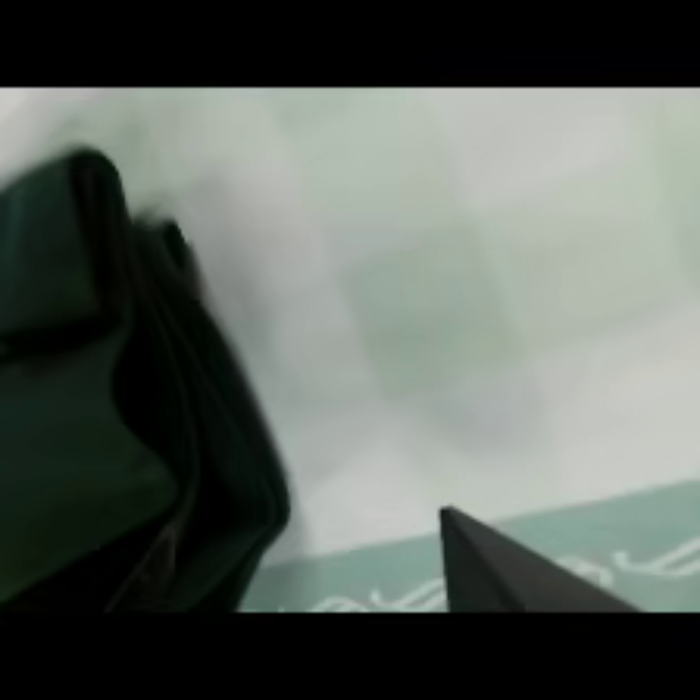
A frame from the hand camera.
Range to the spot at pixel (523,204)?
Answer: The depth is 17.8cm.
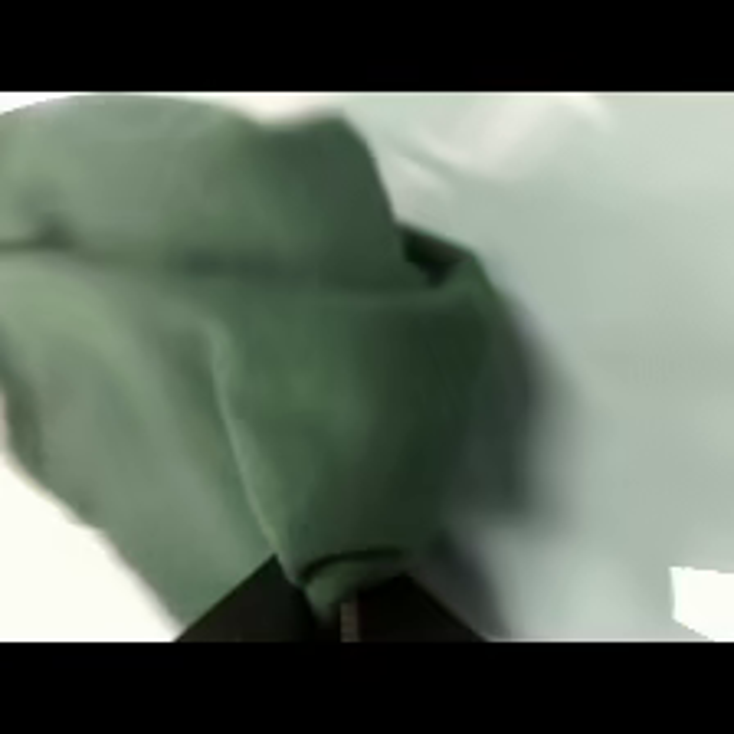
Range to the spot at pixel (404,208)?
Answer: The depth is 17.2cm.
